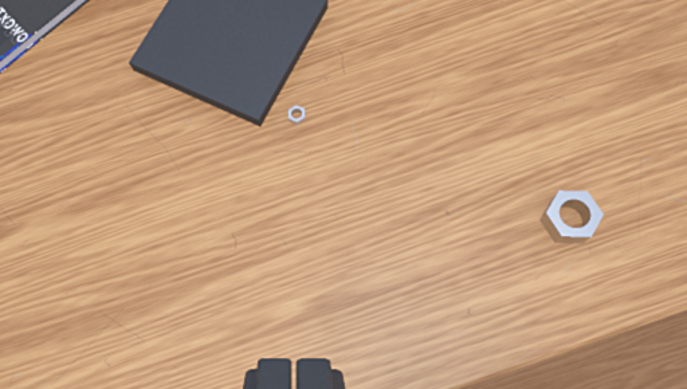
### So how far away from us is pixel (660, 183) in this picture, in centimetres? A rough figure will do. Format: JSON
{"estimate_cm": 39}

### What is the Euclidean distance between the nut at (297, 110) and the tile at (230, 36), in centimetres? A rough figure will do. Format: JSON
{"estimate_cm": 6}

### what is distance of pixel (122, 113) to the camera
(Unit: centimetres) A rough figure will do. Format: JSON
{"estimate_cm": 40}

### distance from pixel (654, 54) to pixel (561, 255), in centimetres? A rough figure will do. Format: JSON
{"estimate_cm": 14}

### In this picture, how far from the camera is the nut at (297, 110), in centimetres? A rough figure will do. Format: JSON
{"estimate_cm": 40}

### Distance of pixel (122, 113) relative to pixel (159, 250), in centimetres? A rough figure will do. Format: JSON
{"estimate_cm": 9}

